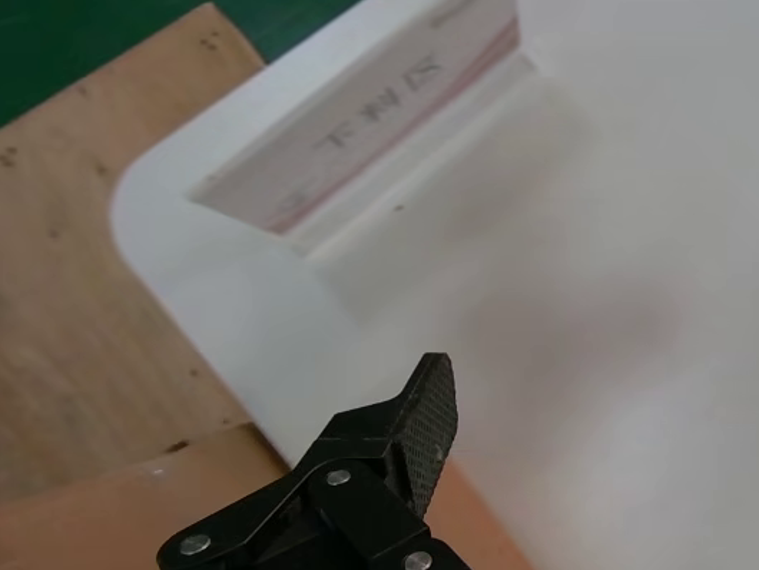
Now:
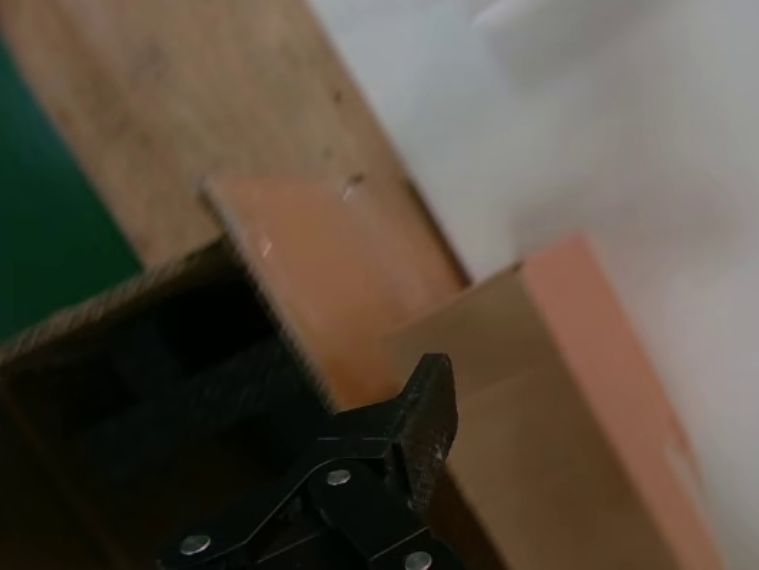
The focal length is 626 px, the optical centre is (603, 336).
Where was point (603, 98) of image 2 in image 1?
[440, 308]
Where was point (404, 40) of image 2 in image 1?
[227, 281]
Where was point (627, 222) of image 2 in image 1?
[484, 425]
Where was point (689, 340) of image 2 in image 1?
[568, 534]
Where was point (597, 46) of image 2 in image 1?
[426, 262]
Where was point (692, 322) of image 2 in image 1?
[568, 515]
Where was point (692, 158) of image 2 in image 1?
[537, 352]
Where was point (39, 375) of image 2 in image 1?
out of view
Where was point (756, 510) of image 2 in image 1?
out of view
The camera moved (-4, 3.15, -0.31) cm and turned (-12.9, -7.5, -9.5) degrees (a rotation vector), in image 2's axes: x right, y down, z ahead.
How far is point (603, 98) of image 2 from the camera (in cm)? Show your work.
Match in image 1: (440, 308)
Lens distortion: small
With the camera's turn undone = (440, 308) rotated by (12.9, 7.5, 9.5) degrees = (539, 145)
Disparity in x = 539 - 603 = -64 px
Pixels from centre = 539 - 603 = -64 px
Depth = (focal length * move right - pixels from centre * move ahead) / disparity = (626 * (-4) - (-64) * (-0.31)) / (-64) = (-2504 - 19.84) / (-64) = -2523.84 / (-64) = 39.4 cm
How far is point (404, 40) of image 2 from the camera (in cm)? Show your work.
Match in image 1: (227, 281)
Lens distortion: small
With the camera's turn undone = (227, 281) rotated by (12.9, 7.5, 9.5) degrees = (339, 87)
Disparity in x = 339 - 404 = -65 px
Pixels from centre = 339 - 603 = -264 px
Depth = (focal length * move right - pixels from centre * move ahead) / disparity = (626 * (-4) - (-264) * (-0.31)) / (-65) = (-2504 - 81.84) / (-65) = -2585.84 / (-65) = 39.8 cm
